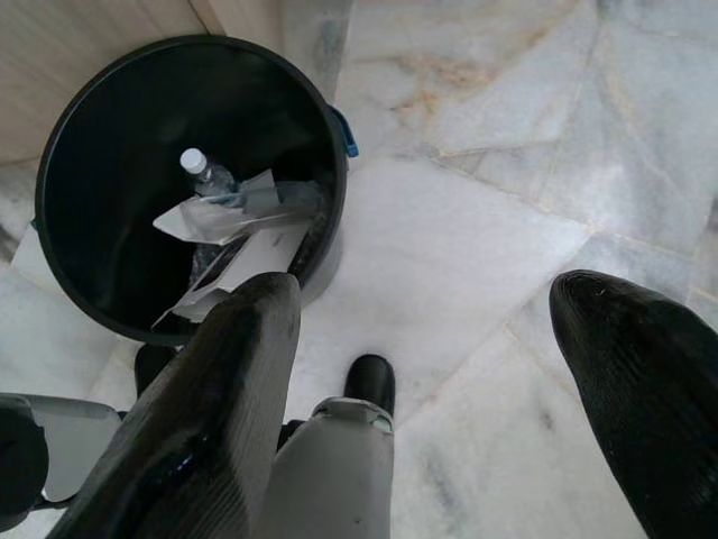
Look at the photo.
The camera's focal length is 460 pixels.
(1) Give the depth of the spot at x=500, y=422 relative to the camera. (in cm) A rough figure will do.
Solution: 64 cm from the camera.
(2) distance camera the spot at x=132, y=389
(in cm) A rough figure will do.
Solution: It's roughly 69 cm from the lens.
(3) how far is the spot at x=65, y=377 from the spot at x=500, y=381 in real life
(in cm) A rough figure will do.
Solution: Roughly 65 cm.
(4) What is the depth value of the spot at x=674, y=253? (in cm) A rough figure will do.
Solution: Close to 66 cm.
(5) Next: the spot at x=65, y=377 or the spot at x=178, y=371, which is closer to the camera?
Solution: The spot at x=178, y=371 is nearer.
(6) Where along the depth axis is the spot at x=321, y=26, counting from the camera? (in cm) A rough figure will do.
Solution: Depth: 71 cm.
(7) The spot at x=321, y=26 to the spot at x=178, y=371, how far? (in cm) A rough figure will do.
Solution: Approximately 75 cm.
(8) what's the real distance the spot at x=500, y=422 to the spot at x=674, y=253
(in cm) A rough figure will do.
Solution: The distance is about 35 cm.
